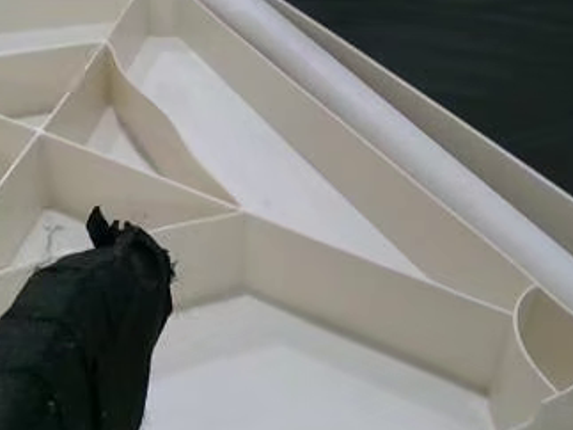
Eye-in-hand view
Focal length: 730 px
Tell me the distance from the viewpoint to the spot at (463, 358). Give it in meters.
0.229 metres.
distance camera the spot at (453, 278)
Give it in meters.
0.267 metres.
Guess how far the spot at (259, 27) is from the lens. Give it in meters.
0.402 metres.
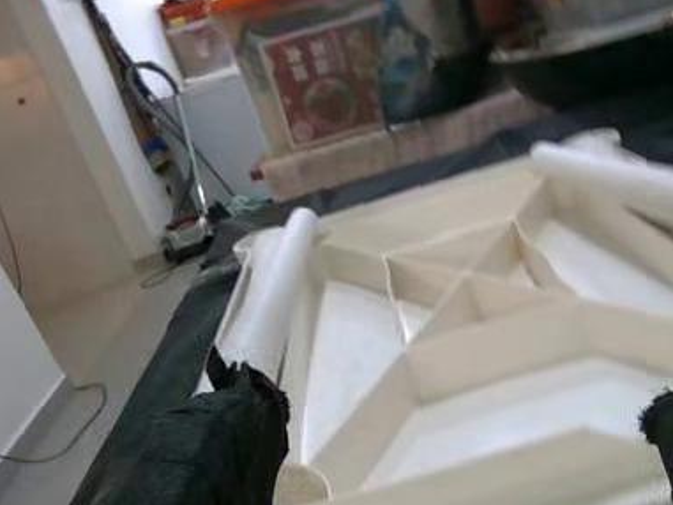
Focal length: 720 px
Tell me the distance from the viewpoint to the spot at (629, 221). Give it in meters.
0.471 metres.
distance camera the spot at (640, 196)
Give it in meters.
0.447 metres.
Guess how far the spot at (493, 463) is from the lens. Give it in meters.
0.255 metres.
